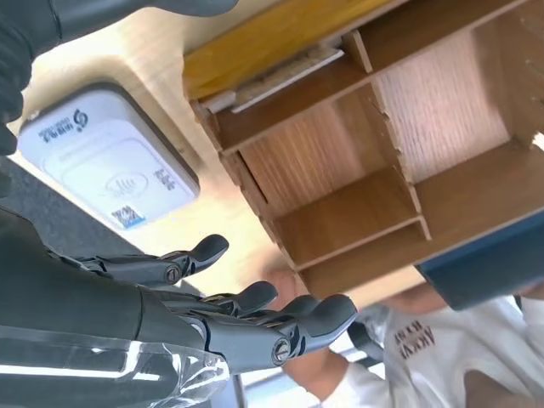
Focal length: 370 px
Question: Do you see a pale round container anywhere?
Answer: Nope

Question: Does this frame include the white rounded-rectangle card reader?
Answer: Yep

